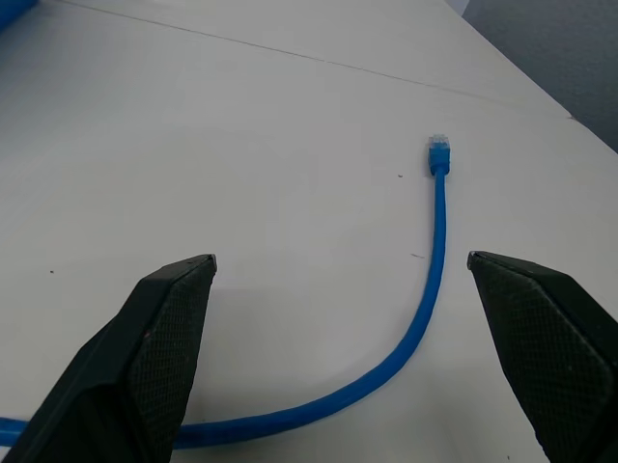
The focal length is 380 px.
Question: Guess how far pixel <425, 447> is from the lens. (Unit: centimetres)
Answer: 10.8 centimetres

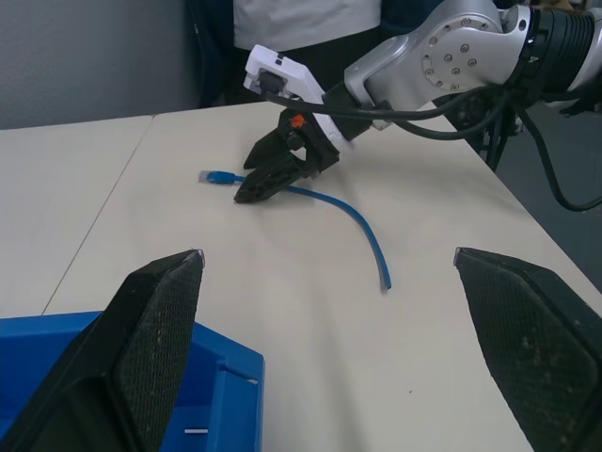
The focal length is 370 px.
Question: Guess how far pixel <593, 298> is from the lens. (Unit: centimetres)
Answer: 26.2 centimetres

